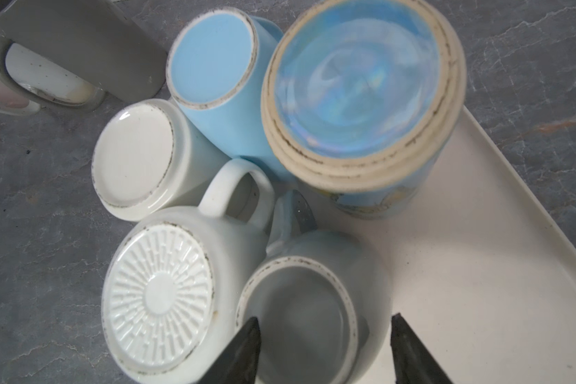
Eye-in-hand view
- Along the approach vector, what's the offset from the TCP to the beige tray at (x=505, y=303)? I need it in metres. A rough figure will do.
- About 0.05 metres.
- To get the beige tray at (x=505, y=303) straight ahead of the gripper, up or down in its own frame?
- Down.
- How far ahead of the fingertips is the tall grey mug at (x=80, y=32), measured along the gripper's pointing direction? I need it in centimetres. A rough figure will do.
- About 18 centimetres.
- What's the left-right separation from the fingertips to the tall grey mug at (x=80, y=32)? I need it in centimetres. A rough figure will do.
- 22 centimetres to the left.
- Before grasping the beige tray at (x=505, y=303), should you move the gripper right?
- Yes.
